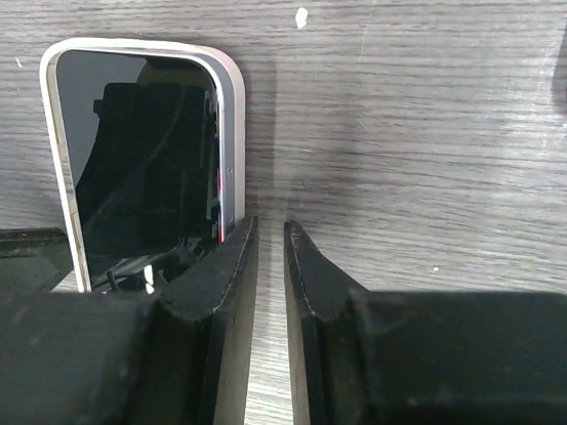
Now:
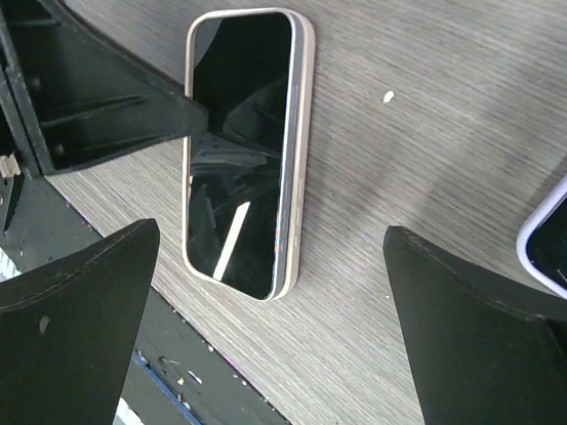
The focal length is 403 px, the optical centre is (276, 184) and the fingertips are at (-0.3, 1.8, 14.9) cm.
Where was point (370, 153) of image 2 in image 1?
[318, 104]
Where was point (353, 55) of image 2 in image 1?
out of view
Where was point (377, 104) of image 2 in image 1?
[293, 36]
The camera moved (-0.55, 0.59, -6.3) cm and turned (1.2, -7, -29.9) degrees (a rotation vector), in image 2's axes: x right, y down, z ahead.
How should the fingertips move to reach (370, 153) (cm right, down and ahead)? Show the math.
In image 1: (318, 104)
Lens distortion: small
Without the rotation = (318, 104) rotated by (-1.2, 7, 29.9) degrees = (400, 155)
Disparity in x = 400 - 370 = 30 px
Pixels from centre = 400 - 276 = 124 px
Depth = (focal length × move right - pixels from centre × move ahead) / disparity = (403 × (-0.55) - 124 × (-6.3)) / 30 = (-221.65 - (-781.2)) / 30 = 559.55 / 30 = 18.7 cm
Right of the camera = (x - centre x) × depth / focal length = (370 - 276) × 18.7 / 403 = 4.4 cm
Down from the camera = (y - centre y) × depth / focal length = (153 - 184) × 18.7 / 403 = -1.4 cm
From the fingertips = (right, down, depth) - fingertips = (4.4, -1.4, 18.7) - (-0.3, 1.8, 14.9) = (4.7, -3.2, 3.8) cm
Would the fingertips close on that exact spot? no
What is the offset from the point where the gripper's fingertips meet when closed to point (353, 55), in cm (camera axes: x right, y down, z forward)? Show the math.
In image 1: out of view, so can't triangulate
Depth ≈ 18.8 cm
Right of the camera = (x - centre x) × depth / focal length = (353 - 276) × 18.8 / 403 = 3.6 cm
Down from the camera = (y - centre y) × depth / focal length = (55 - 184) × 18.8 / 403 = -6.0 cm
From the fingertips = (right, down, depth) - fingertips = (3.6, -6.0, 18.8) - (-0.3, 1.8, 14.9) = (3.9, -7.8, 3.9) cm
Would the fingertips close on that exact spot? no
